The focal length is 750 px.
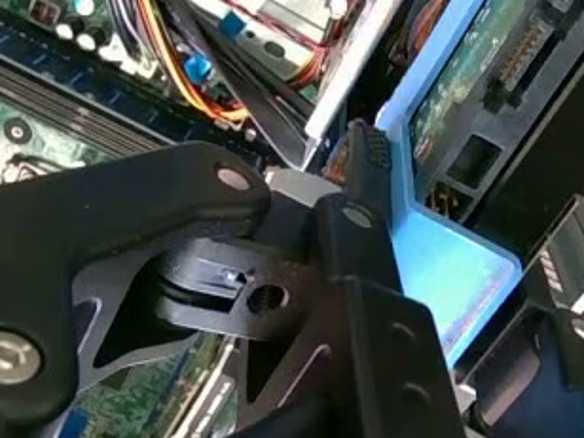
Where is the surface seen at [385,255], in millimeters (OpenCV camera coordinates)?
(14, 5, 111)

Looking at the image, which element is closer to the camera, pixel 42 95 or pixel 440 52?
pixel 440 52

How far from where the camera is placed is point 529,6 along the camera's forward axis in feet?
0.454

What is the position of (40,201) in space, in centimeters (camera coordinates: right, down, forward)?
(-3.0, -0.2, 9.3)

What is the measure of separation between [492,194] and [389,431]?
0.086 metres

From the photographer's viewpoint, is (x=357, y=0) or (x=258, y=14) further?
(x=258, y=14)

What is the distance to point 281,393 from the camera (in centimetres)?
10.6

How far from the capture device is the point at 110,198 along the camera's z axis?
0.099 m

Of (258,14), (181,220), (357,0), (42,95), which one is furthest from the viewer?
(42,95)

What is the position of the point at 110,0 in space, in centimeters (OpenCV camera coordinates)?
(-5.9, -7.2, 26.1)

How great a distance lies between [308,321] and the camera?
105mm

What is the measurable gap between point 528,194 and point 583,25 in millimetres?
34

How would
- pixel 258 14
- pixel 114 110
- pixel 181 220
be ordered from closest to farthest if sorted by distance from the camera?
pixel 181 220 → pixel 258 14 → pixel 114 110

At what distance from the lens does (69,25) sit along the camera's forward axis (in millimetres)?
309

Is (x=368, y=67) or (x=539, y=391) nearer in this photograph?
(x=539, y=391)

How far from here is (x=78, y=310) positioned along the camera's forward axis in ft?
0.307

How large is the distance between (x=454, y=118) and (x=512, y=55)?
0.67 inches

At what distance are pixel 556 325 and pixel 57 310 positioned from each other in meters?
0.081

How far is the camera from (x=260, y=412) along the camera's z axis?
0.368 ft

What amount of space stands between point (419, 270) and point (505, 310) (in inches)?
0.76

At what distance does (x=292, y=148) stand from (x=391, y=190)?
0.114 meters

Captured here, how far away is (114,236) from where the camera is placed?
0.092 meters

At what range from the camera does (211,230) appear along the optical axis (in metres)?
0.106
